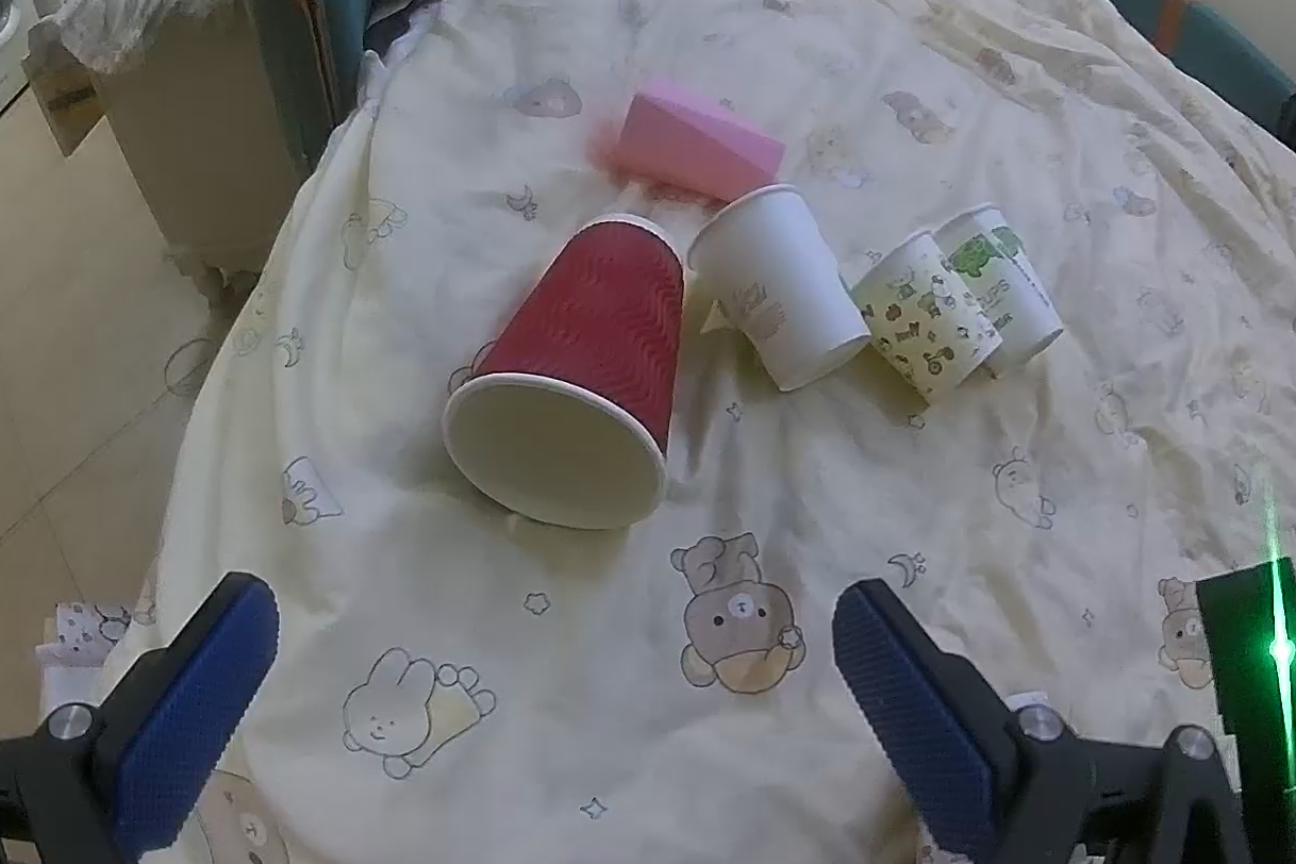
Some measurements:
- Keeping the red cup at pixel (558, 425) visible while masking the green-print cup at pixel (989, 256), from which side of the image should a card slide in: right or left?
1. right
2. left
- 1
- To reach the green-print cup at pixel (989, 256) starting at the pink block at pixel (682, 140), which would be the wrong way to move in the image, left or right?
1. right
2. left
- 2
- Under the rule 'ignore the pink block at pixel (682, 140) unless it is the farther of it and the red cup at pixel (558, 425) from the lens', is the pink block at pixel (682, 140) ignored?
1. no
2. yes
- 1
- Comparing closeness to the camera, which of these claims is accurate: the pink block at pixel (682, 140) is nearer or the red cup at pixel (558, 425) is nearer?
1. the pink block is nearer
2. the red cup is nearer
- 2
